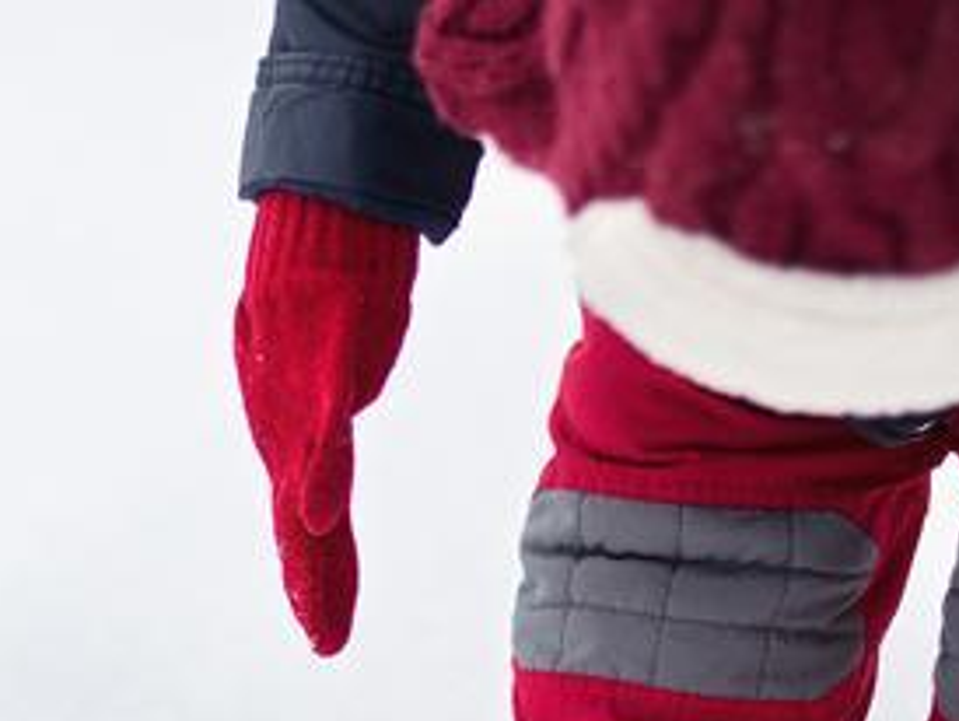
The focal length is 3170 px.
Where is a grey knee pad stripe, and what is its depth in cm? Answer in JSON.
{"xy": [694, 596], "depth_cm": 117.8}
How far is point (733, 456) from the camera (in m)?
1.168
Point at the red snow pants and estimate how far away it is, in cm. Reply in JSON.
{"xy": [796, 614], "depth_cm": 118.2}
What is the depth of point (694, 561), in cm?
118.2
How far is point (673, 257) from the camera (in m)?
0.839
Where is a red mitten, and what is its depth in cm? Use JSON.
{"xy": [320, 383], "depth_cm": 112.7}
